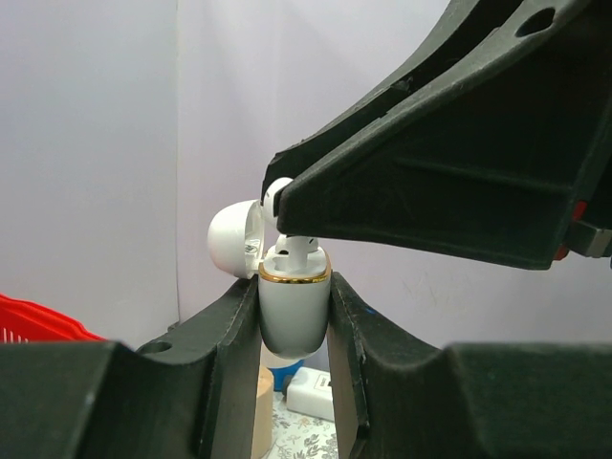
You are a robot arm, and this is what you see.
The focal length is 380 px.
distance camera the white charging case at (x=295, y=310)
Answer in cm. 10.9 centimeters
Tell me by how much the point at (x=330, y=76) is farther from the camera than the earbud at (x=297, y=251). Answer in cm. 58.0 centimeters
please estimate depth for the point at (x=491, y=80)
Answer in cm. 9.7 centimeters
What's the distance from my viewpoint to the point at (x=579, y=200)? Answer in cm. 10.2 centimeters
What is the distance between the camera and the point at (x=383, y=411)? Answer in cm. 5.5 centimeters
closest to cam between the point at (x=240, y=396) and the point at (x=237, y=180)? The point at (x=240, y=396)
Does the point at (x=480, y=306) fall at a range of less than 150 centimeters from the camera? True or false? True
